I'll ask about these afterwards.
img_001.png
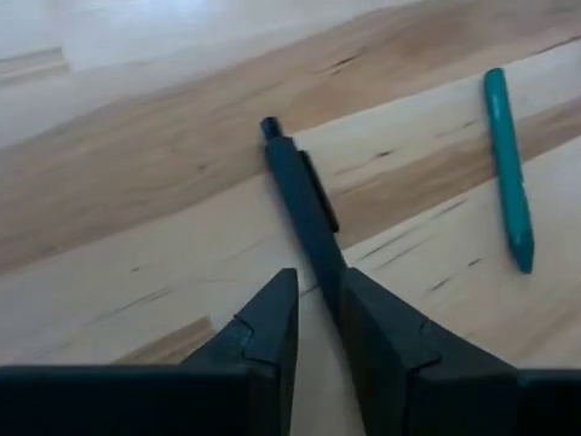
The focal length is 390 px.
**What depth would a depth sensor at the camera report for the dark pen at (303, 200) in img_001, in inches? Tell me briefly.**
Estimated at 4.7 in.

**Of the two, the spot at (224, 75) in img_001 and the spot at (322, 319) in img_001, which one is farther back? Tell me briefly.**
The spot at (224, 75) in img_001, I'd say.

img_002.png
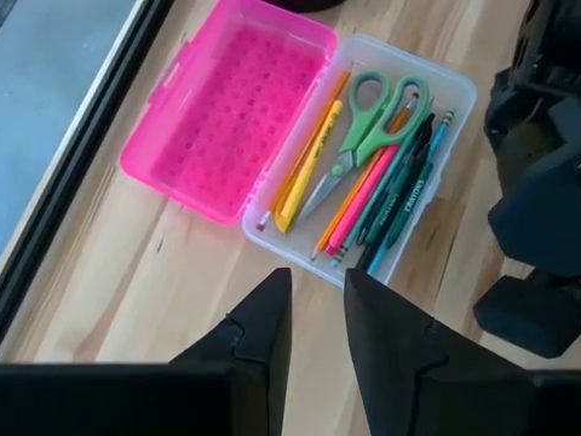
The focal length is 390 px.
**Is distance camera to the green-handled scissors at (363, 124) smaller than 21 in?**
Yes

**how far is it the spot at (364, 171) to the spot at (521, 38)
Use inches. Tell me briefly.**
Somewhere around 6.4 in.

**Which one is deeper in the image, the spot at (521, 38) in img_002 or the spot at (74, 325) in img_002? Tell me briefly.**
Probably the spot at (74, 325) in img_002.

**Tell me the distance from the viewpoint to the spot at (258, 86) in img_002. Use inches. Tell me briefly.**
Estimated at 15.9 in.

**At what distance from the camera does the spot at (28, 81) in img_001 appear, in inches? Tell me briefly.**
Approximately 4.6 in.

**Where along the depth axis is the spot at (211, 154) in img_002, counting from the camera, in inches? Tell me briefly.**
Close to 15.4 in.

